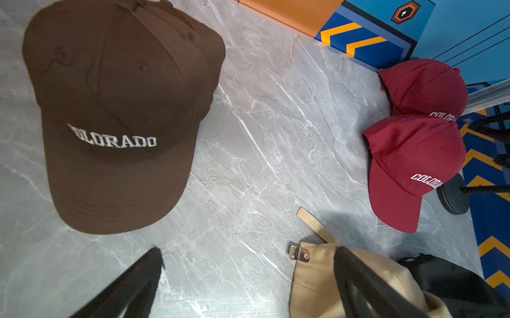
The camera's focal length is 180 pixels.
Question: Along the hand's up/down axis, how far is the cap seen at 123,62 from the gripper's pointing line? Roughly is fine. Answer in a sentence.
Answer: In the end effector frame, the vertical misalignment between the approach axis and the cap seen at 123,62 is 3 inches up.

